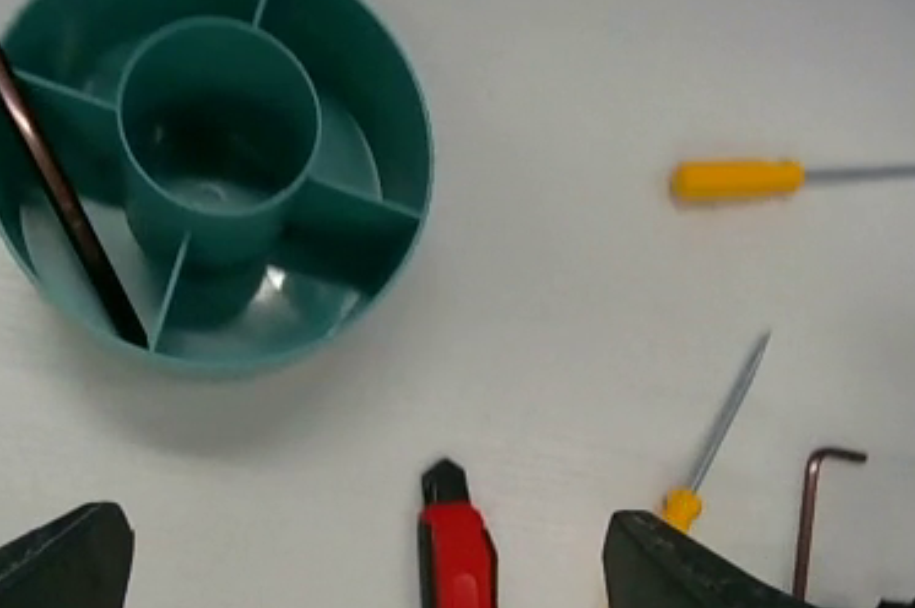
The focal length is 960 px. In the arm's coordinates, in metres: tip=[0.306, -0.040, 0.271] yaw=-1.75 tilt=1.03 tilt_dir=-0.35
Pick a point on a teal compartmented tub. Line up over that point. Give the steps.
Teal compartmented tub: at (229, 109)
Spot straight below the gripper: (221, 534)
Error right in the picture ≈ -0.008 m
Error up in the picture ≈ 0.147 m
Picture right, in the arm's axes = (cos(yaw), sin(yaw)) = (cos(-1.75), sin(-1.75)) = (-0.178, -0.984)
Picture up, in the arm's axes = (-sin(yaw), cos(yaw)) = (0.984, -0.178)
Move = error right · picture right + error up · picture up = -0.008 · (-0.178, -0.984) + 0.147 · (0.984, -0.178) = (0.146, -0.018) m
Target = tip + move = (0.306, -0.040) + (0.146, -0.018) = (0.452, -0.058) m
Distance to move = √(0.146² + (-0.018)²) = 0.147 m
Lined up before moving (within 0.02 m)? 0.147 ≥ 0.02, so no
